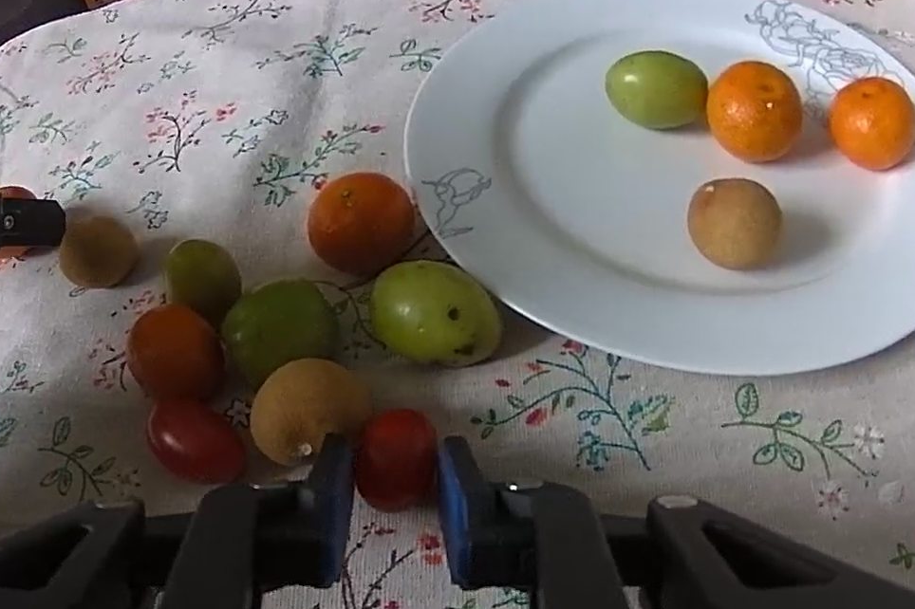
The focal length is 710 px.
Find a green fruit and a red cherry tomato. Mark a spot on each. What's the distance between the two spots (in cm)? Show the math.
Green fruit: pixel (656, 88), depth: about 22.3 cm
Red cherry tomato: pixel (396, 455), depth: about 15.3 cm
Offset across the image: about 13.7 cm
Depth offset = 22.3 - 15.3 = 7.0 cm
Distance = sqrt(offset across the image^2 + depth offset^2) = sqrt(13.7^2 + 7.0^2) = 15.4 cm
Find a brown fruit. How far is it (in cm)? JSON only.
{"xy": [733, 222], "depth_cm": 17.8}
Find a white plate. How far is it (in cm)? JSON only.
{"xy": [591, 255], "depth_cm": 20.5}
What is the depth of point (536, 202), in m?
0.22
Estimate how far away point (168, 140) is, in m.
0.30
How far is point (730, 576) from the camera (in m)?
0.07
